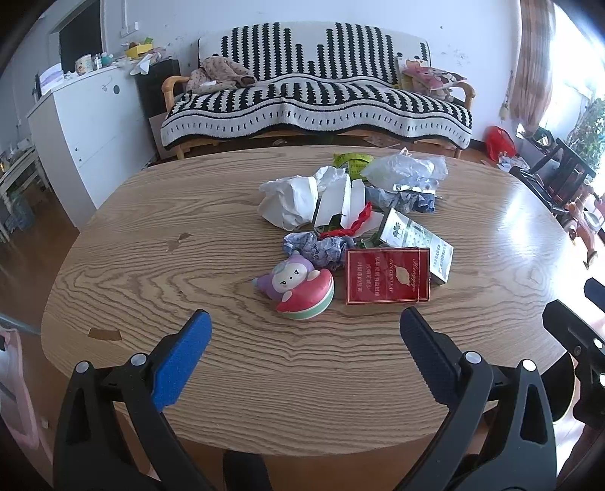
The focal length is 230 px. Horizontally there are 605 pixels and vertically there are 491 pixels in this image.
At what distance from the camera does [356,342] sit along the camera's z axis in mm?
209

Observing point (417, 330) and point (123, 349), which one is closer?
point (417, 330)

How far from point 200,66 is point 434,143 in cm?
147.5

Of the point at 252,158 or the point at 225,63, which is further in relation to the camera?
the point at 225,63

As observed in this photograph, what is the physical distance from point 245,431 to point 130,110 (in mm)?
1749

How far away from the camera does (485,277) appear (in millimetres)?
251

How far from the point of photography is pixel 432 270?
9.53 inches

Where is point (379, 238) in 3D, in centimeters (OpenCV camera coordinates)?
(8.3, -0.7, 24.5)

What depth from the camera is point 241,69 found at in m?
1.08

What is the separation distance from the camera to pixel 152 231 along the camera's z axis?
1.050ft

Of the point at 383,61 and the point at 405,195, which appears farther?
the point at 383,61

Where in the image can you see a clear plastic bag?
(405, 170)

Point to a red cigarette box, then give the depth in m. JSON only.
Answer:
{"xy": [388, 276], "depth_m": 0.220}

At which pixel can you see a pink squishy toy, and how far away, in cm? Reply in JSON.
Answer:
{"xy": [299, 287], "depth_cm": 21.1}

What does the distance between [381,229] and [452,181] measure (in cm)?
30.9

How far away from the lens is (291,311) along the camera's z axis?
0.20 meters

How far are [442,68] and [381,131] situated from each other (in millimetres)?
1068

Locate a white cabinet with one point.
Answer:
(83, 125)

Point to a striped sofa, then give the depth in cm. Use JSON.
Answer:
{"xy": [318, 102], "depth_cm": 89.6}

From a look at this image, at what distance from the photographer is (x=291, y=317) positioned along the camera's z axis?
209mm

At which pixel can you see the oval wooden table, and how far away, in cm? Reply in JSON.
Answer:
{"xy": [189, 264], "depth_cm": 27.6}

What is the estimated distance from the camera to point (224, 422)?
154 mm

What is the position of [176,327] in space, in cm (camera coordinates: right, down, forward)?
(-14.0, 9.0, 21.7)
